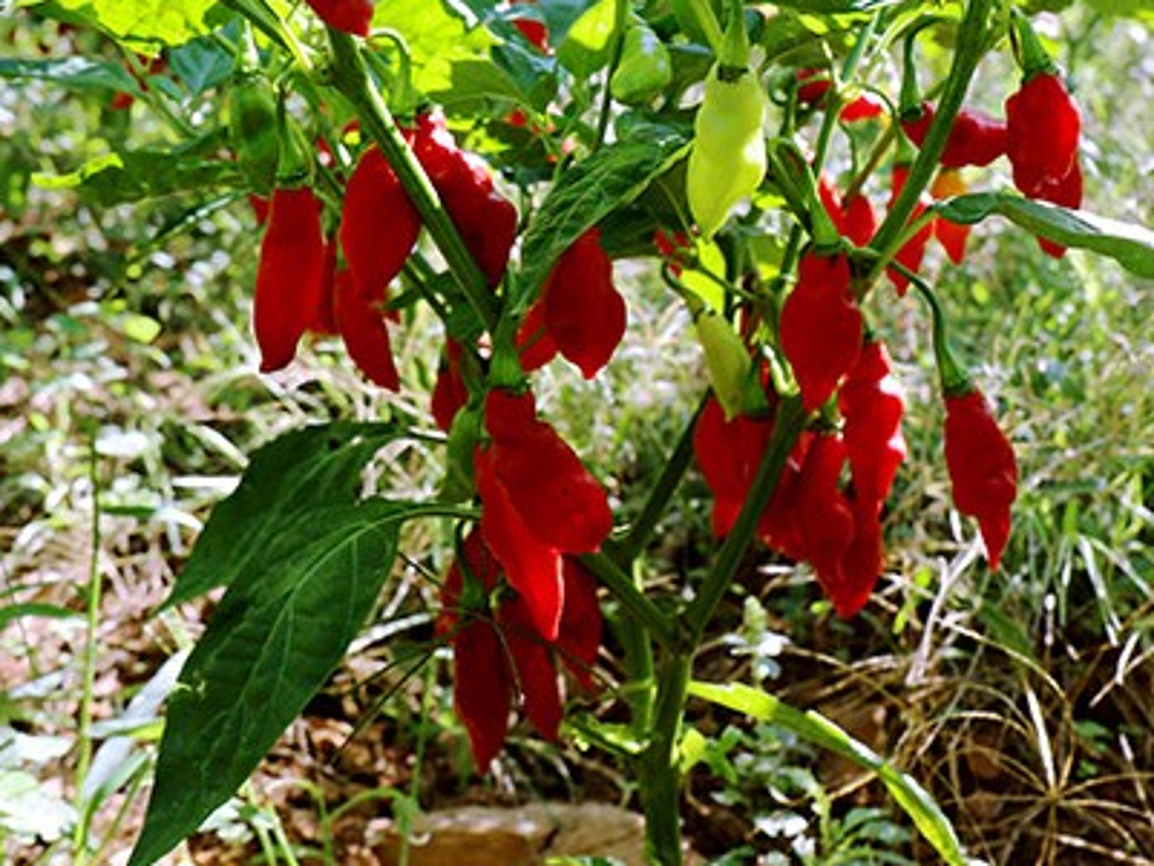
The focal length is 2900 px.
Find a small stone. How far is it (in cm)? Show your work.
Position in the image: (476, 844)
Edge pixels: (407, 858), (548, 830)
Size in the image = sqrt((548 - 407)**2 + (858 - 830)**2) = 144 px
True size ~ 5.4 cm
Depth = focal length * true size / size in the image = 2900 * 5.4 / 144 = 108.8 cm
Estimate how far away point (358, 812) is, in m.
1.13
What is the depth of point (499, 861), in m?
1.09
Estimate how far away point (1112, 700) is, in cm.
116.8
